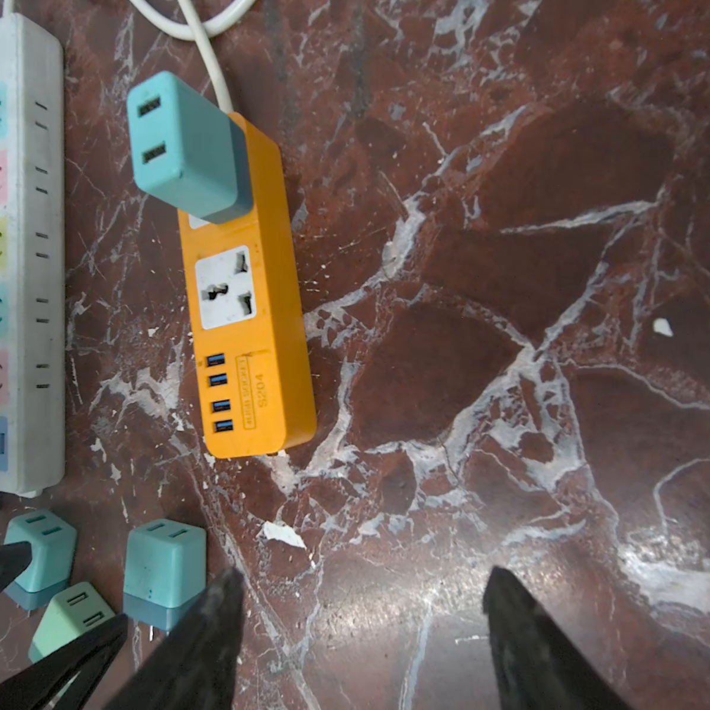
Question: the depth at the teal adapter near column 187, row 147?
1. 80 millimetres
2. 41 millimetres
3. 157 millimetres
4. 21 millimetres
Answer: 3.

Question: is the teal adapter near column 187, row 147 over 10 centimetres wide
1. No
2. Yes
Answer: 1.

